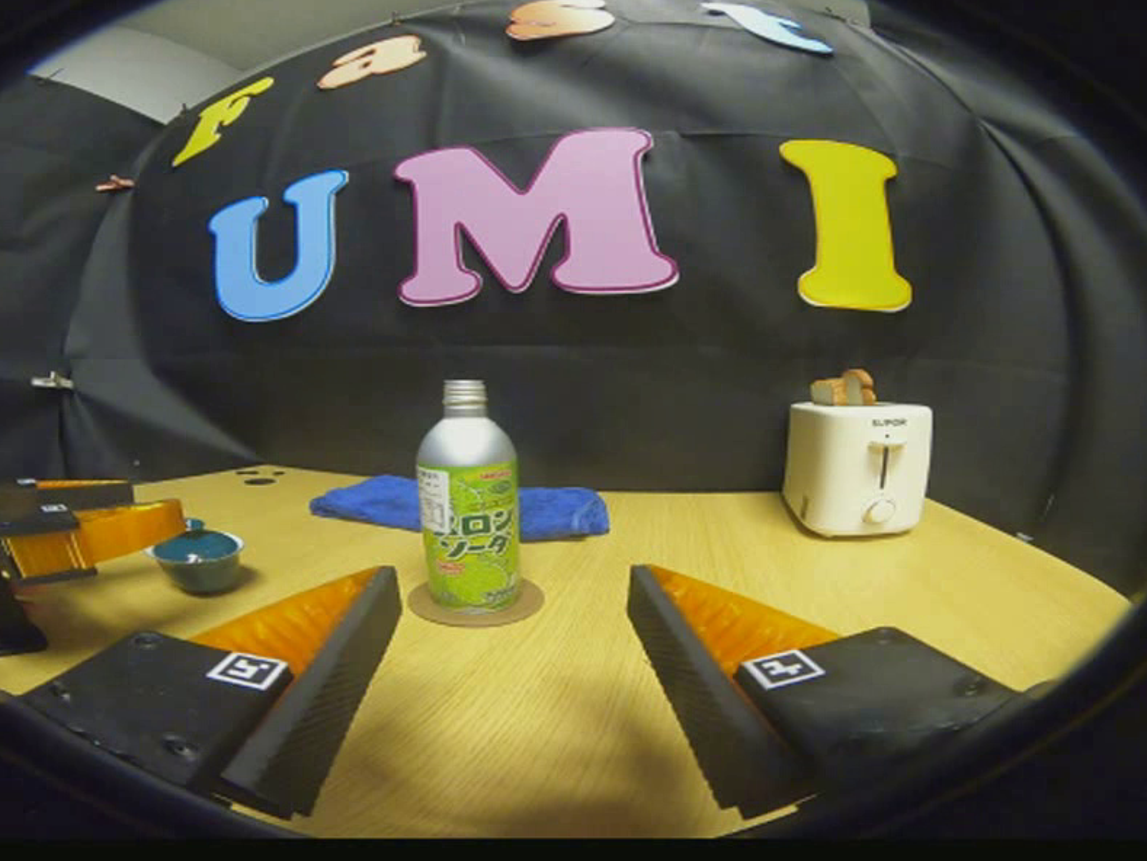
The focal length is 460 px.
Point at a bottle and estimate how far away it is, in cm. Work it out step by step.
Pixel: (470, 457)
Edge pixels: (421, 498), (518, 494)
Size in the image = √((518 - 421)² + (498 - 494)²) = 97 px
Real size ≈ 6.3 cm
Distance = focal length × real size / size in the image = 460 × 6.3 / 97 = 29.9 cm
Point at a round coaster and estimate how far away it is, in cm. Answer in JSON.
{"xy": [425, 607], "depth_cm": 31.4}
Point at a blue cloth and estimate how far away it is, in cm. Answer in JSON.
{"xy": [560, 512], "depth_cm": 50.3}
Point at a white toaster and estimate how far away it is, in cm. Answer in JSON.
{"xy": [856, 464], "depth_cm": 35.4}
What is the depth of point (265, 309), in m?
0.640
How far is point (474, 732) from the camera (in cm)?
17.7
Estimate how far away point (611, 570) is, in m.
0.379
